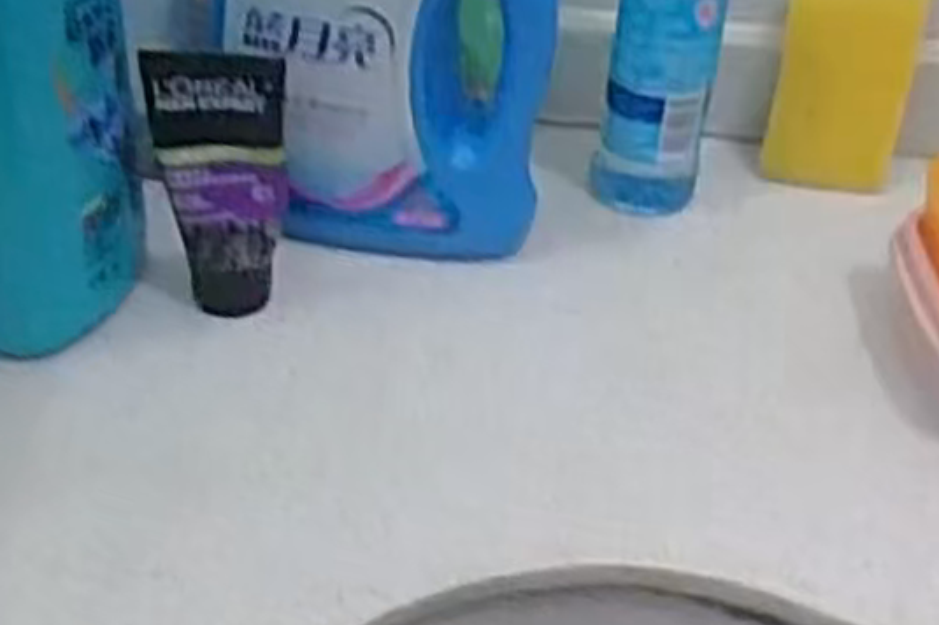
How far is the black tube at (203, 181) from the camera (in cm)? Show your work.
Endpoints: (210, 51), (217, 317)
True size ≈ 10.5 cm
Size in the image = √((217 − 210)² + (317 − 51)²) = 266 px
Focal length ≈ 1330 px
Distance = focal length × true size ÷ size in the image = 1330 × 10.5 ÷ 266 = 52.5 cm
